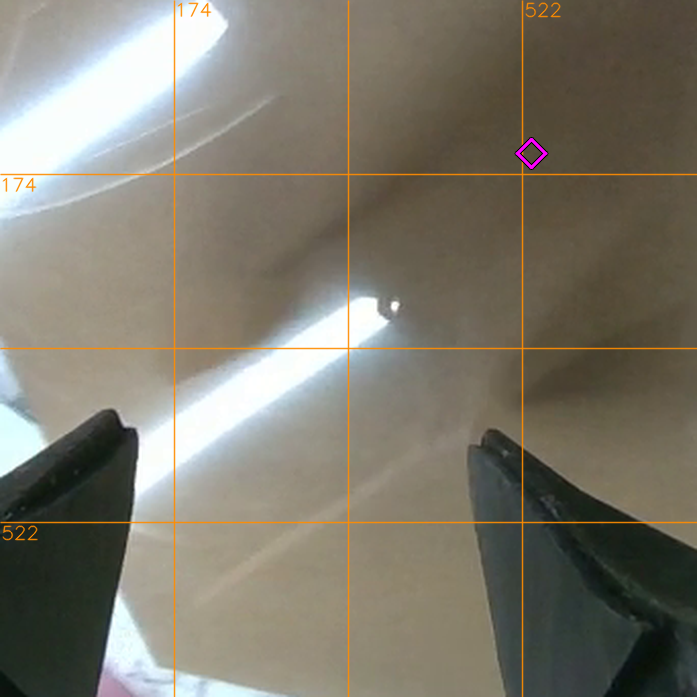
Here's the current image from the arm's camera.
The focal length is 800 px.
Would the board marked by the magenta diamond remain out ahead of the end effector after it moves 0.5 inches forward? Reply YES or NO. YES
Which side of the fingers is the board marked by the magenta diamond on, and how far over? right: 1.5 inches
